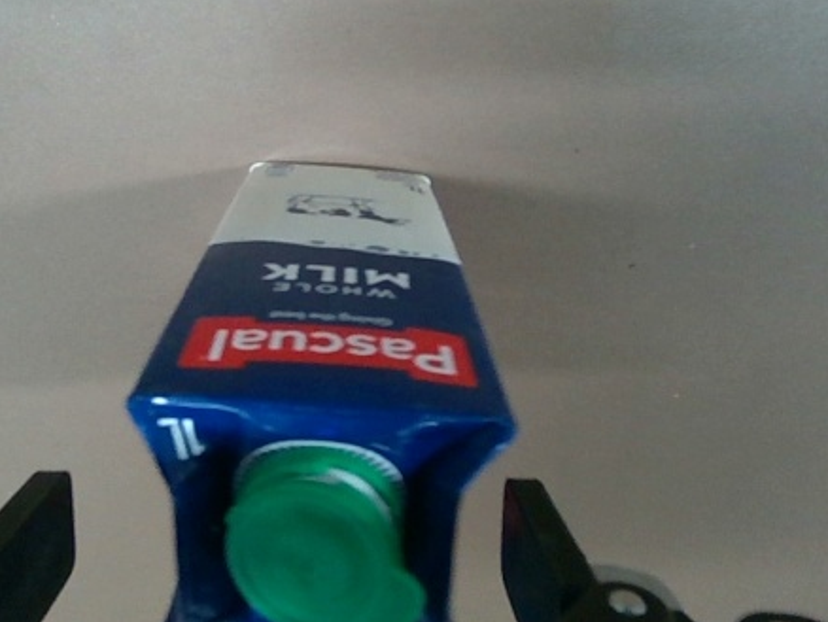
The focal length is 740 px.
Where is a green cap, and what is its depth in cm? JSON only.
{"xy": [318, 509], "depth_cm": 11.5}
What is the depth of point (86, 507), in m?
0.361
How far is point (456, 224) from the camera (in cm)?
31.2
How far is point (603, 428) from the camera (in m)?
0.342
